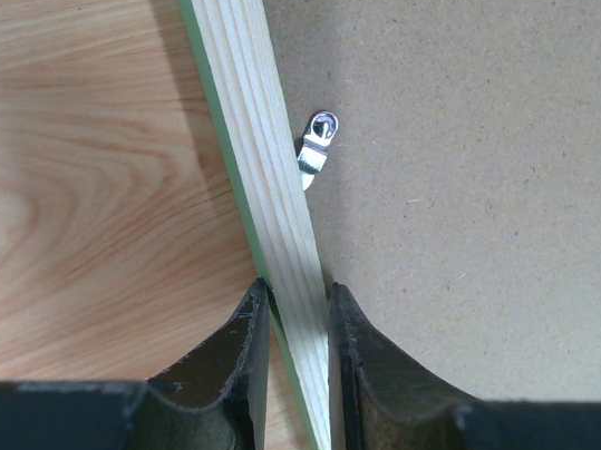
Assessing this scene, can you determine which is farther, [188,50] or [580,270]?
[580,270]

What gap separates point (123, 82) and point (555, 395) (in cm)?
22.4

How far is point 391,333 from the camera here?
172 mm

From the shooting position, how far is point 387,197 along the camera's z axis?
0.15 metres

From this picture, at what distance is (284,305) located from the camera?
0.469 ft

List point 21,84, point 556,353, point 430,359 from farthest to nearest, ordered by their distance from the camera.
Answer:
point 556,353 → point 430,359 → point 21,84

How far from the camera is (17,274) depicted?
0.13m

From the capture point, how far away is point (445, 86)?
0.14m

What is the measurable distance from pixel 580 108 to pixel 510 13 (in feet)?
0.15

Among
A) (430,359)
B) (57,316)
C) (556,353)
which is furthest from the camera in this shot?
(556,353)

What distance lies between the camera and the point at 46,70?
0.11 meters

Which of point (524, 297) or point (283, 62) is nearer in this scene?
point (283, 62)

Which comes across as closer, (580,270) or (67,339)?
(67,339)

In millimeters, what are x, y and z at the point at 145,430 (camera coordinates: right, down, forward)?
(-11, 14, 33)

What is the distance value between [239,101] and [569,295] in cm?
16.2

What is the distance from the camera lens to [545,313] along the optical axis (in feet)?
0.65

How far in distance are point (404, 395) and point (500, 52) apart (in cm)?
11.7

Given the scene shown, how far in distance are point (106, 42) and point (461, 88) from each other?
9.9 centimetres

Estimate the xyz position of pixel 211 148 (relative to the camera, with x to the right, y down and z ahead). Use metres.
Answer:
(-0.025, -0.021, 0.134)

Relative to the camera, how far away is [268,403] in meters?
0.08

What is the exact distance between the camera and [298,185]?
132 mm

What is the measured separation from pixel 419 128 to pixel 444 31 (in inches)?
1.09

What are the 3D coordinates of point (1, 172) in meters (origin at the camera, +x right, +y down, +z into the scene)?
(-0.073, -0.013, 0.118)
